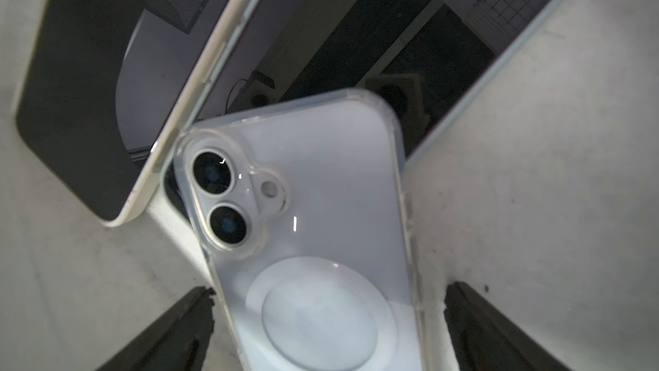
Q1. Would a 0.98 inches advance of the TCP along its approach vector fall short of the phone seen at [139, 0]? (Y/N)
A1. Y

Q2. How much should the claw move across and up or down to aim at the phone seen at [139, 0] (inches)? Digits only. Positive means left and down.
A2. [2.8, -3.8]

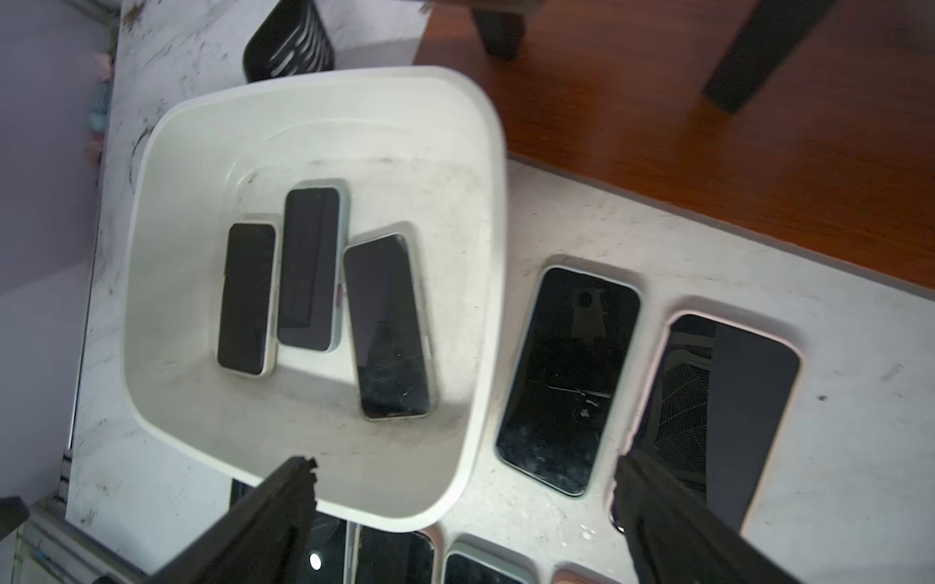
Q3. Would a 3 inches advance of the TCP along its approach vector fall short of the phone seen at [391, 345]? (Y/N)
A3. Y

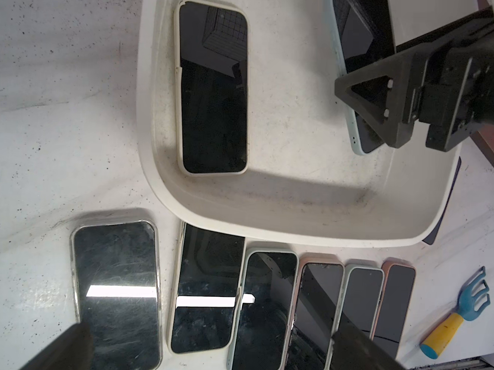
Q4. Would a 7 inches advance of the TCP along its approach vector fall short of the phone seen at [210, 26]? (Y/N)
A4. Y

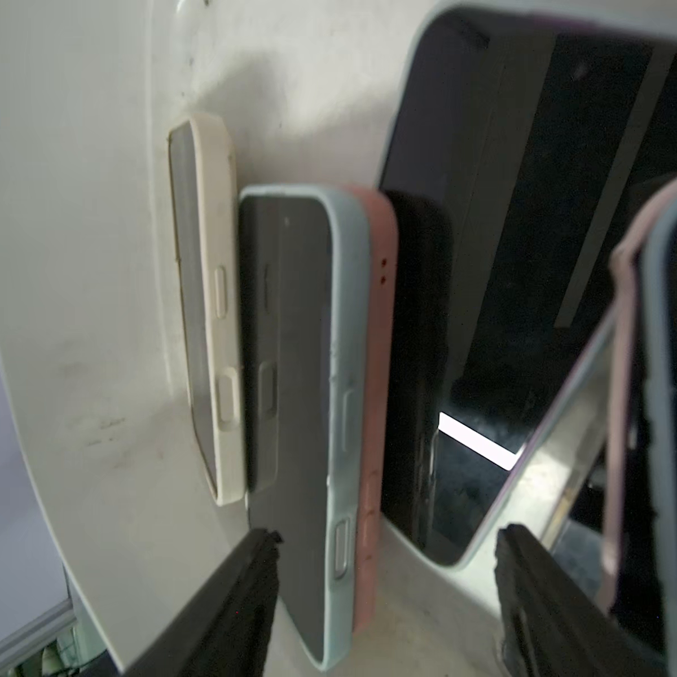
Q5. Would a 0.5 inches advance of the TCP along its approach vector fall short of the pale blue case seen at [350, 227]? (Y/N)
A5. Y

